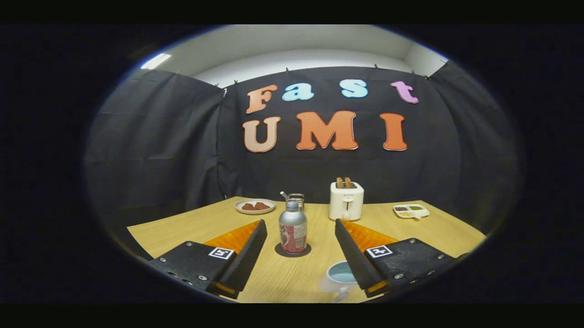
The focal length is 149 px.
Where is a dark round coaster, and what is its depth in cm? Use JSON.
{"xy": [293, 254], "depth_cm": 35.6}
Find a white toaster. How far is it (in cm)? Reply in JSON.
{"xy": [347, 200], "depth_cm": 51.7}
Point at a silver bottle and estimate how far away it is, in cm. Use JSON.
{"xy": [293, 230], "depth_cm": 33.8}
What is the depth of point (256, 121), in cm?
110.8
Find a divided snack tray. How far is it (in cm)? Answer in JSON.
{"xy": [411, 210], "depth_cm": 52.1}
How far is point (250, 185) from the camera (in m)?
1.194
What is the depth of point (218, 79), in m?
1.345
